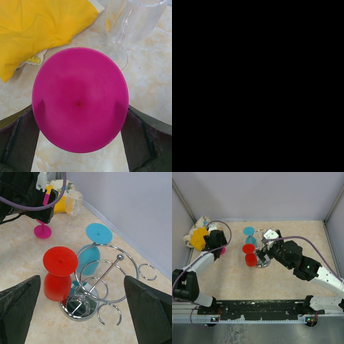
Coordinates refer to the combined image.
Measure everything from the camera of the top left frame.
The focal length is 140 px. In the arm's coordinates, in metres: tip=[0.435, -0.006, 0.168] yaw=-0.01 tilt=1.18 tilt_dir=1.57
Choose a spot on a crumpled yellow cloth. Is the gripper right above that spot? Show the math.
Crumpled yellow cloth: pixel (31, 28)
Where the gripper would land: (80, 104)
Gap right in the image ≈ -0.107 m
Gap up in the image ≈ 0.176 m
Image right, in the arm's axes = (cos(yaw), sin(yaw)) = (cos(-0.01), sin(-0.01)) = (1.000, -0.010)
Image up, in the arm's axes = (-sin(yaw), cos(yaw)) = (0.010, 1.000)
Move = gap right × image right + gap up × image up = -0.107 × (1.000, -0.010) + 0.176 × (0.010, 1.000) = (-0.105, 0.177) m
Target = tip + move = (0.435, -0.006) + (-0.105, 0.177) = (0.330, 0.171) m
Distance to move = √((-0.105)² + 0.177²) = 0.206 m
Lined up (within 0.02 m)? 0.206 ≥ 0.02, so no
